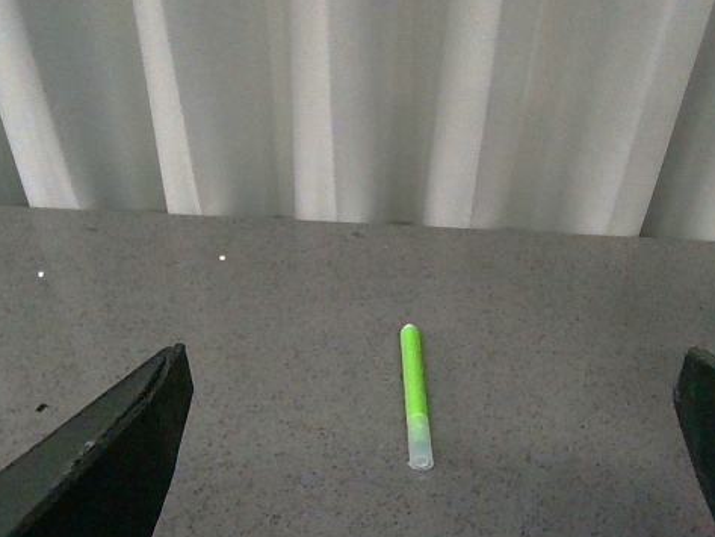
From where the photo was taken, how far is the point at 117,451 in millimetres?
77

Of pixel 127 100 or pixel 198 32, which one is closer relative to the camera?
pixel 198 32

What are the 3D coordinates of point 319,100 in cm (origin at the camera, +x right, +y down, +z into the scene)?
(-3.7, -16.5, 58.9)

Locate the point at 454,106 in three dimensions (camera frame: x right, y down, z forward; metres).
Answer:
(0.096, -0.161, 0.591)

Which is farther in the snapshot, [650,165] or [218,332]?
[650,165]

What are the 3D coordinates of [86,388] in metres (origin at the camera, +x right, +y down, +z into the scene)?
(-0.204, 0.090, 0.461)

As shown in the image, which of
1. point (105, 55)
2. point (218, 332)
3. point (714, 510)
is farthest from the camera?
point (105, 55)

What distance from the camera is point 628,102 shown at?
576 mm

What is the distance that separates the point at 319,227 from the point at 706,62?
1.415ft

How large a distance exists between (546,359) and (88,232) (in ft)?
1.58

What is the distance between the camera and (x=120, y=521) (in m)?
0.08

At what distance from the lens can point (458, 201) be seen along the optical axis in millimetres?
650

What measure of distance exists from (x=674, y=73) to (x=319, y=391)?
44.3cm

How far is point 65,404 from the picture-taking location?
44.7 cm

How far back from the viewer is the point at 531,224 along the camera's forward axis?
706mm

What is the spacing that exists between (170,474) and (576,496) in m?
0.36

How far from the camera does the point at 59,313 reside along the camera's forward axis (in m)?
0.53

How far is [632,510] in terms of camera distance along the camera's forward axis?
0.38 metres

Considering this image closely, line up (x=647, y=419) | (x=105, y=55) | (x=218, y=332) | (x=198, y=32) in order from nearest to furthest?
1. (x=647, y=419)
2. (x=218, y=332)
3. (x=198, y=32)
4. (x=105, y=55)

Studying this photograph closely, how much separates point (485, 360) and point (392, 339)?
3.13 inches

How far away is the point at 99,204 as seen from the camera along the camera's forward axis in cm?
70.8

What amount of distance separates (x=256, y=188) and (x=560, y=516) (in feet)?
1.56

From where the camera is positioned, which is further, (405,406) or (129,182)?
(129,182)
